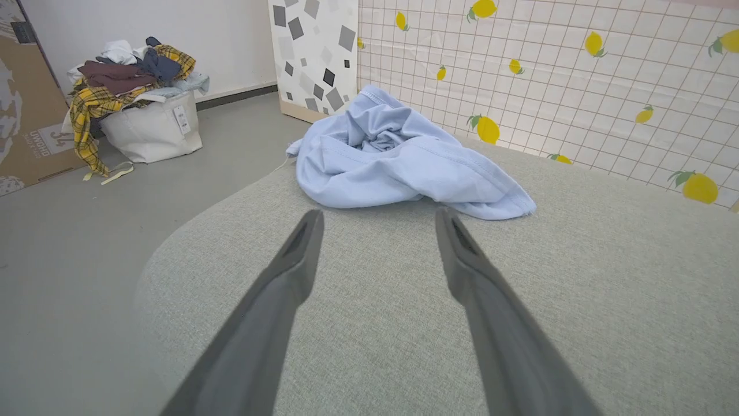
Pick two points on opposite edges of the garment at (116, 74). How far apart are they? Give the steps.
Real span ≈ 9.5 cm
Opposite edges: (115, 94), (118, 64)
Span in the image = sqrt((118 - 115)^2 + (94 - 64)^2) = 30 px
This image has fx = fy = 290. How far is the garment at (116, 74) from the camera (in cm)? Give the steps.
Distance = focal length * real span / span in the image = 290 * 9.5 / 30 = 91.8 cm
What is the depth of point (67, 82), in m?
1.048
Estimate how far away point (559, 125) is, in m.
0.785
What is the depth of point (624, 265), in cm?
25.1
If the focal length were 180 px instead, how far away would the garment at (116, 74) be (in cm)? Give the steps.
Distance = focal length * real span / span in the image = 180 * 9.5 / 30 = 57.0 cm
